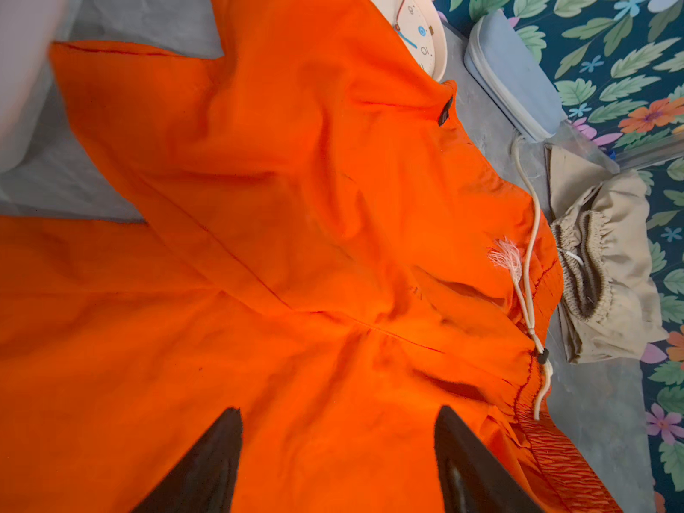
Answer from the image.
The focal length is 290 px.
the clock @ (422, 39) vertical alignment error from the gripper axis, hand camera ... Up: 14.6 cm.
forward end effector travel left to the clock @ (422, 39) ... 30.2 cm.
the clock @ (422, 39) sideways distance from gripper ... Right: 8.9 cm.
